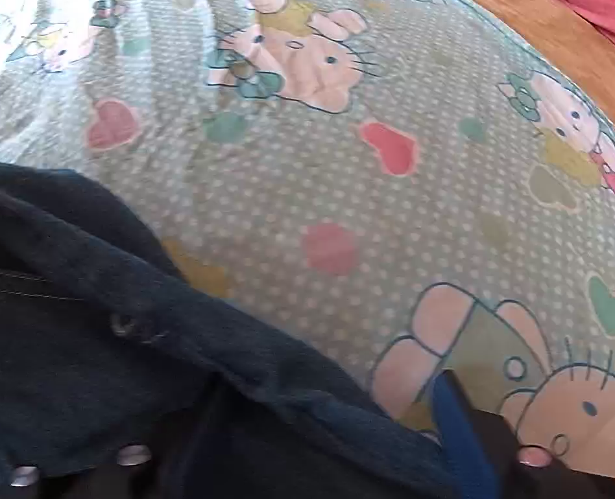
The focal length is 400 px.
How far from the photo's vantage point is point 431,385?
0.119m

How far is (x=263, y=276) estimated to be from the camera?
13.7 cm

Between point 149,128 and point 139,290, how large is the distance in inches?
4.13

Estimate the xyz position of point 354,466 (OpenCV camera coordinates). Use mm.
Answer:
(12, 57, 94)

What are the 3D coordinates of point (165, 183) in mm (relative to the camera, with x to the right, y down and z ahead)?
(-59, -28, 156)

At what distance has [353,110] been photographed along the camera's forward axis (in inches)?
7.11

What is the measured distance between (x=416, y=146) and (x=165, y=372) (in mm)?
139

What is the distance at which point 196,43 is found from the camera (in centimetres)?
20.6

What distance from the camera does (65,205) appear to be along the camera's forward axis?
11.1 cm

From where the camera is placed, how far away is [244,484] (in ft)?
0.295

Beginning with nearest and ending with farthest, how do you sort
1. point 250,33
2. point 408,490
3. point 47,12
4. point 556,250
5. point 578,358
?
point 408,490, point 578,358, point 556,250, point 250,33, point 47,12

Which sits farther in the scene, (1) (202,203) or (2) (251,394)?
(1) (202,203)

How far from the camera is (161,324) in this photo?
0.314 ft

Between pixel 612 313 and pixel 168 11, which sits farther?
pixel 168 11

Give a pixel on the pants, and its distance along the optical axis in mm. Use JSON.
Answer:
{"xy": [46, 371], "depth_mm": 93}

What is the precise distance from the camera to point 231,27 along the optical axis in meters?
0.216

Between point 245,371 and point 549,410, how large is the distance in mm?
105

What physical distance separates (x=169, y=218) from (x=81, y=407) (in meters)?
0.079
